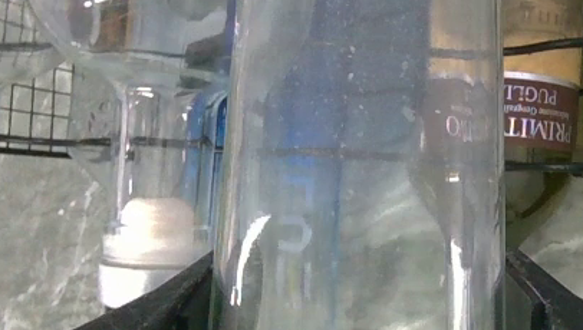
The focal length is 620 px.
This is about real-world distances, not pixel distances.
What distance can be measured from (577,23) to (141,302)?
0.210 metres

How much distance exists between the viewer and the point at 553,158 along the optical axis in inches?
9.38

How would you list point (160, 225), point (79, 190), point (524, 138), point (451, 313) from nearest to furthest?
point (451, 313) → point (160, 225) → point (524, 138) → point (79, 190)

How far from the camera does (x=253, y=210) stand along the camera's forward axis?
112 mm

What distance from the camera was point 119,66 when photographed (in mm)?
200

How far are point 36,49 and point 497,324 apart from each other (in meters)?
0.200

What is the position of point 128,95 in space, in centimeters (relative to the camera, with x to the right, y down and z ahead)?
(-4.9, -2.1, 20.5)

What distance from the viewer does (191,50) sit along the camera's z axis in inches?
7.95

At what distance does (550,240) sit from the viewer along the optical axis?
0.300 m

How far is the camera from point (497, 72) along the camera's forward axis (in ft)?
0.387

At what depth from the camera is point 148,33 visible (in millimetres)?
199

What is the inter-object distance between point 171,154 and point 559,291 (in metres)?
0.135

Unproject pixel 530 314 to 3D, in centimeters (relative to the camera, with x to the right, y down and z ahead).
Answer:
(3.7, 2.4, 9.2)

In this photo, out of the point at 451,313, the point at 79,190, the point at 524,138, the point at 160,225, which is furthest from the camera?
the point at 79,190

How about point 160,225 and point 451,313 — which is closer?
point 451,313

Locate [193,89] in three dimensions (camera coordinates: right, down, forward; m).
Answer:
(-0.030, -0.024, 0.206)

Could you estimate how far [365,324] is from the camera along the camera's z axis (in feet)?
0.342

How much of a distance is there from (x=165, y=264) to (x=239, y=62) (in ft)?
0.317

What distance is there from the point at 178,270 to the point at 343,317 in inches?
4.06

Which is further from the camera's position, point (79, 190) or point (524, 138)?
point (79, 190)

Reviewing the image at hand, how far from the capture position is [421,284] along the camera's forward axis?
0.348 ft

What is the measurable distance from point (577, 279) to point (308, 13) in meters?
0.243

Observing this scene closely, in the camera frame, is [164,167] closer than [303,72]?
No
